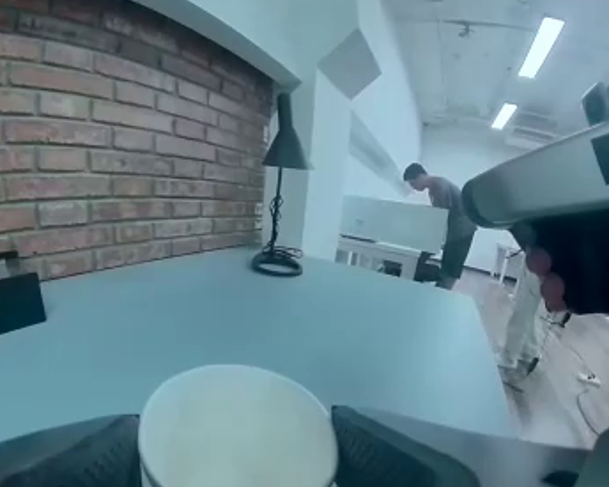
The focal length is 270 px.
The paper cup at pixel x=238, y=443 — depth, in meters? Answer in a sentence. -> The range from the camera to the paper cup at pixel x=238, y=443 is 0.067 m.
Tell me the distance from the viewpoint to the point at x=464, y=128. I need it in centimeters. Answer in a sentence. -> The camera is separated from the point at x=464, y=128 by 505.7 cm.
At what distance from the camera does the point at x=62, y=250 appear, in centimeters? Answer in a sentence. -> The range from the camera to the point at x=62, y=250 is 43.0 cm.
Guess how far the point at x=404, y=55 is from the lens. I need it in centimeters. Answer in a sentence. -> The range from the camera to the point at x=404, y=55 is 308.7 cm.
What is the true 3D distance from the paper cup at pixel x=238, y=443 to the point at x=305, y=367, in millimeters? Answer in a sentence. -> The segment joining the paper cup at pixel x=238, y=443 and the point at x=305, y=367 has a length of 266 mm.
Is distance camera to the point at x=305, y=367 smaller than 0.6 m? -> Yes
